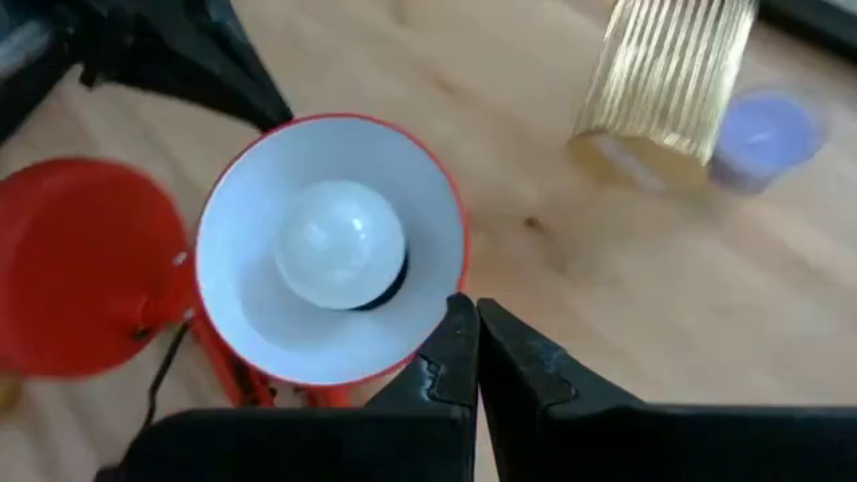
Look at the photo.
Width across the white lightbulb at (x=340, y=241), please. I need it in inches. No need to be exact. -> 2 in
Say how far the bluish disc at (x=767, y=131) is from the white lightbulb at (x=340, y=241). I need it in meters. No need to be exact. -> 0.25 m
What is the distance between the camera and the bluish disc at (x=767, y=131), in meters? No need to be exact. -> 0.25 m
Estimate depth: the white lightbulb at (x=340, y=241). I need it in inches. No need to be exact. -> 7 in
